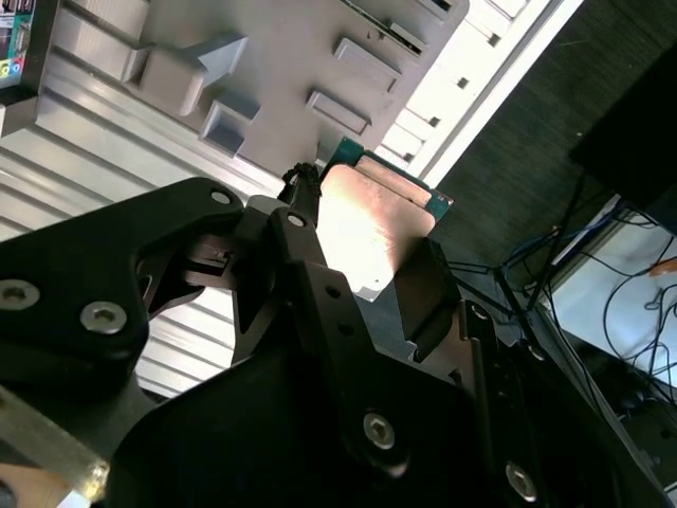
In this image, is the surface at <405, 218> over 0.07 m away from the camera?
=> yes
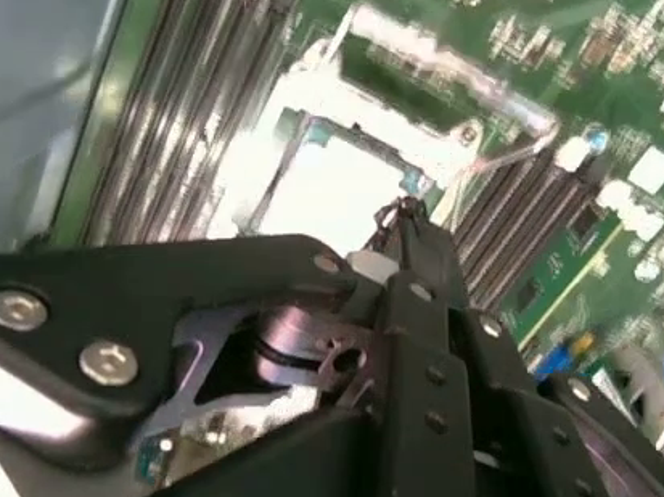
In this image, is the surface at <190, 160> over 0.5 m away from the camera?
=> no
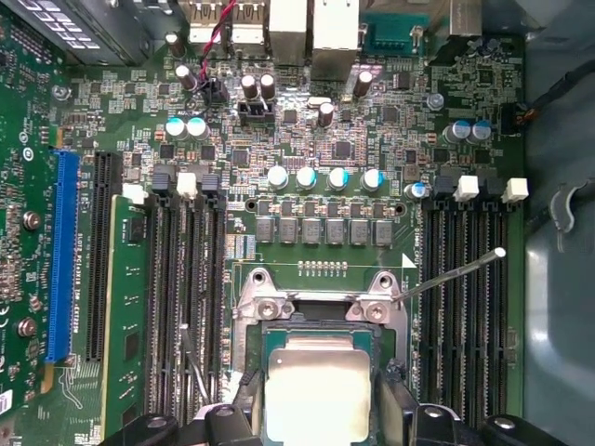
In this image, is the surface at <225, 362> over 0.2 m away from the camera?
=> no
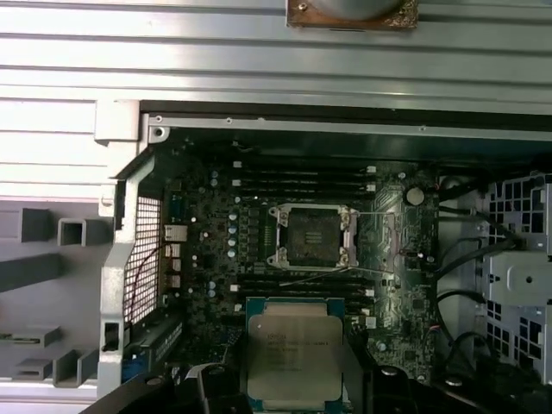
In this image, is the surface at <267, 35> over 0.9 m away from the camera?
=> no
